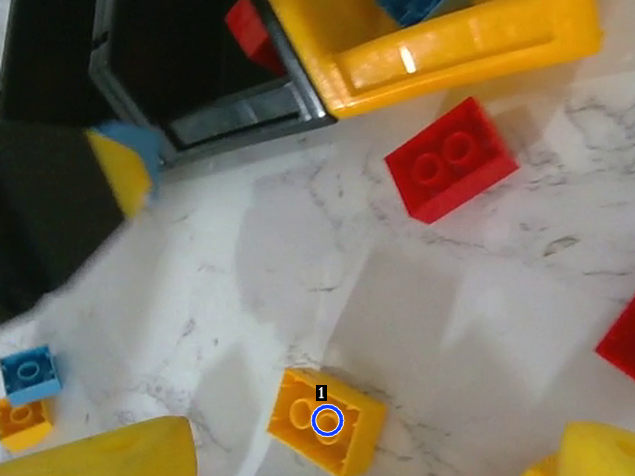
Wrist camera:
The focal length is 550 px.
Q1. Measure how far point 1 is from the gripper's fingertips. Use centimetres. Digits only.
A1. 16

